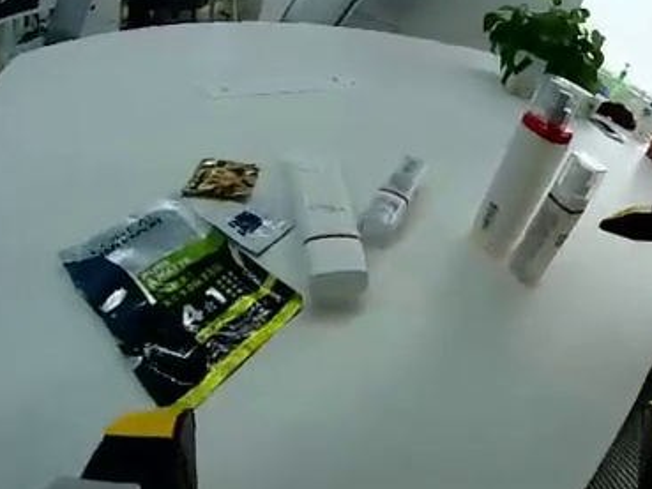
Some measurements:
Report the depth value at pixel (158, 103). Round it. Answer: 45 cm.
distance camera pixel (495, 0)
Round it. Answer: 214 cm.
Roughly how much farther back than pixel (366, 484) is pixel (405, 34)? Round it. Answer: 276 cm.
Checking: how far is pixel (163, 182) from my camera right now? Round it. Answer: 33 cm.
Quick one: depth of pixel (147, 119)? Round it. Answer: 42 cm.
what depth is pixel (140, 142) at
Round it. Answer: 37 cm.
